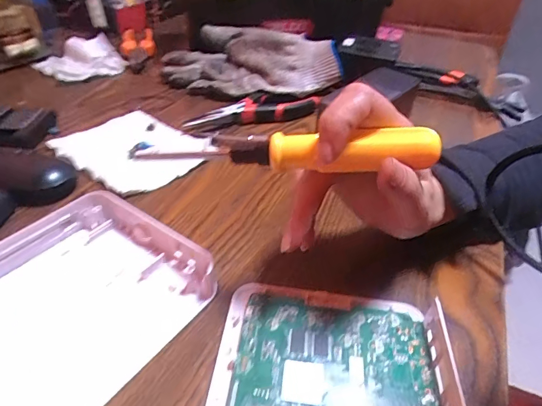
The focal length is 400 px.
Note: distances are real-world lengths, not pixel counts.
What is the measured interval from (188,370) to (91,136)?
270 millimetres

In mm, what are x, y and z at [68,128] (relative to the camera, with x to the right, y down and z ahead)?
(-213, -78, 414)

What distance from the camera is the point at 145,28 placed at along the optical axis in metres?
0.585

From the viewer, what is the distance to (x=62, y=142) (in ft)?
1.208

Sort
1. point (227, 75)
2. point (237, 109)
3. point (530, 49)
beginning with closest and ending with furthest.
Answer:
1. point (237, 109)
2. point (227, 75)
3. point (530, 49)

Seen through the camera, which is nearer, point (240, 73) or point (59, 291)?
point (59, 291)

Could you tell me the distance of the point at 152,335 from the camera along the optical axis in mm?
272

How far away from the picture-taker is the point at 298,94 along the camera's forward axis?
0.475 m

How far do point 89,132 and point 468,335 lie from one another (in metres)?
0.367

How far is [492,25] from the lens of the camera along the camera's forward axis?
1140mm

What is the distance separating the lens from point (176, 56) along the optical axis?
500mm

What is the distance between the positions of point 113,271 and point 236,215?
10.0cm

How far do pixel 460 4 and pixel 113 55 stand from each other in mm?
979

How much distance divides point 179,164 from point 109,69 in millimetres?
183

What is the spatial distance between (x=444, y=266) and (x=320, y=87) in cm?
28.3

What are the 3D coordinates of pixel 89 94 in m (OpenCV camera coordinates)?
(-0.206, -0.123, 0.449)

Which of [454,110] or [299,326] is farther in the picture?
[454,110]

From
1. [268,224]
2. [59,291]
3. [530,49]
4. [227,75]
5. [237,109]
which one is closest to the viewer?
[59,291]

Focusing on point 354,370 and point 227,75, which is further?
point 227,75

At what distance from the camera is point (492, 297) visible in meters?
0.268

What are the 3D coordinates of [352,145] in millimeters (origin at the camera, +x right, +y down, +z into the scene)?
(40, -28, 192)

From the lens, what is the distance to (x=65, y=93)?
452mm

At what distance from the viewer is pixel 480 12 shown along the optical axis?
1.111 meters
